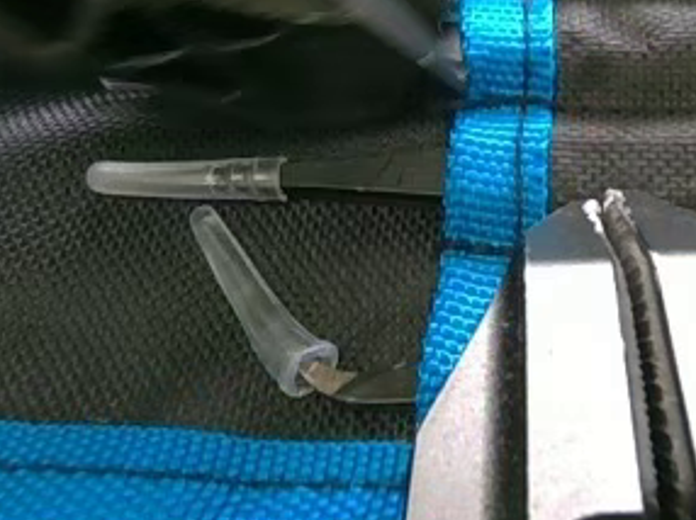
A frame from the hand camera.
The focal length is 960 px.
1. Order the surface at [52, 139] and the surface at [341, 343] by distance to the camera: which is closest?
The surface at [341, 343].
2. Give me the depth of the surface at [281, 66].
Around 105 mm.
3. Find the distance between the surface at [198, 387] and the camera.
Around 110 mm.
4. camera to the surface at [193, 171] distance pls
Around 117 mm.
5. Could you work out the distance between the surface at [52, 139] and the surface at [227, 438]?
Around 50 mm.
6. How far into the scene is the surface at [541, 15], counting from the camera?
Around 114 mm.
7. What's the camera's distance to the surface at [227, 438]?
Around 102 mm.
